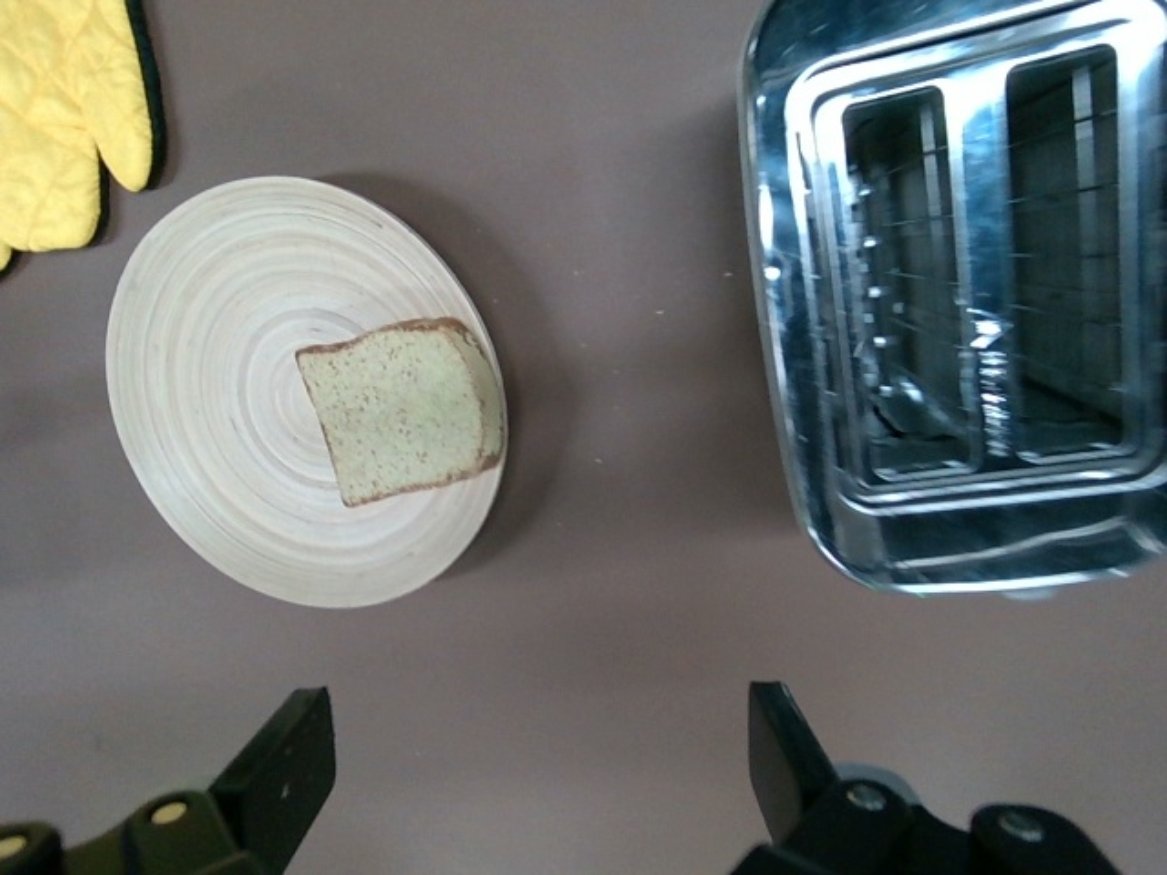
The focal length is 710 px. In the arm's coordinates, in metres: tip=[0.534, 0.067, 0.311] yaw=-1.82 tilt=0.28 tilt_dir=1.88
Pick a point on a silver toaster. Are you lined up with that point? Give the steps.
Silver toaster: at (954, 163)
Spot straight below the gripper: (681, 406)
Error right in the image ≈ 0.110 m
Error up in the image ≈ 0.130 m
Image right, in the arm's axes = (cos(yaw), sin(yaw)) = (cos(-1.82), sin(-1.82)) = (-0.247, -0.969)
Image up, in the arm's axes = (-sin(yaw), cos(yaw)) = (0.969, -0.247)
Move = error right × image right + error up × image up = 0.110 × (-0.247, -0.969) + 0.130 × (0.969, -0.247) = (0.099, -0.139) m
Goal = tip + move = (0.534, 0.067) + (0.099, -0.139) = (0.633, -0.072) m
Length of the move = √(0.099² + (-0.139)²) = 0.171 m
Lined up (within 0.02 m)? 0.171 ≥ 0.02, so no
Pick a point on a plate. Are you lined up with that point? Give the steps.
Plate: at (274, 265)
Spot straight below the gripper: (681, 406)
Error right in the image ≈ -0.275 m
Error up in the image ≈ 0.094 m
Image right, in the arm's axes = (cos(yaw), sin(yaw)) = (cos(-1.82), sin(-1.82)) = (-0.247, -0.969)
Image up, in the arm's axes = (-sin(yaw), cos(yaw)) = (0.969, -0.247)
Move = error right × image right + error up × image up = -0.275 × (-0.247, -0.969) + 0.094 × (0.969, -0.247) = (0.159, 0.243) m
Goal = tip + move = (0.534, 0.067) + (0.159, 0.243) = (0.693, 0.310) m
Length of the move = √(0.159² + 0.243²) = 0.290 m
Lined up (within 0.02 m)? 0.290 ≥ 0.02, so no
